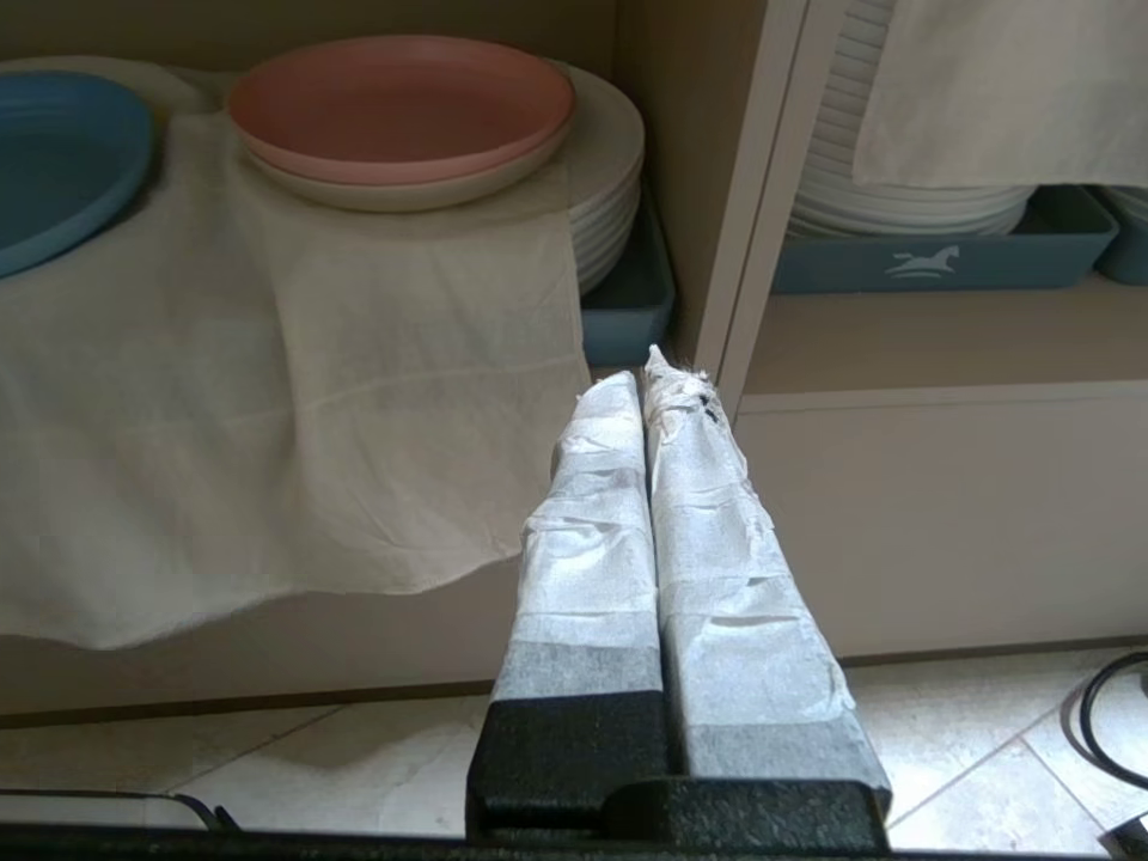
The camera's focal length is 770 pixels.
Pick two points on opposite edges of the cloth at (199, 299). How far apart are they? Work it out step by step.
True size ≈ 29.5 cm
Edges: (199, 114), (199, 621)
Size in pixels = 621 - 114 = 507 px
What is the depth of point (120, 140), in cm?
43.4
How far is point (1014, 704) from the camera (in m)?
0.711
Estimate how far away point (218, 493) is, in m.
0.415
